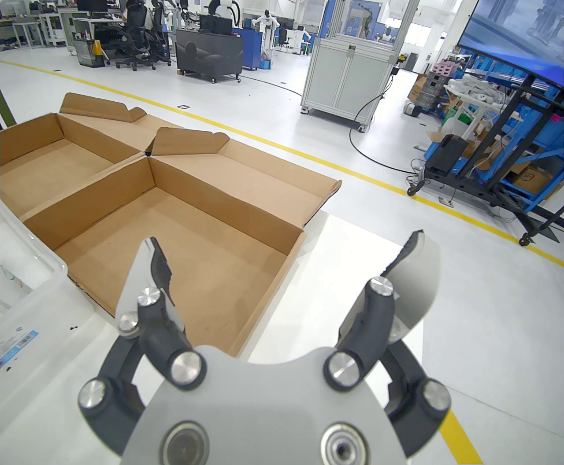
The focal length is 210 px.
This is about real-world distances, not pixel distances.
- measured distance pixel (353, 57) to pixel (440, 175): 1.7 m.
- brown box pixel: (221, 247)
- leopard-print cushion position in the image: No leopard-print cushion visible.
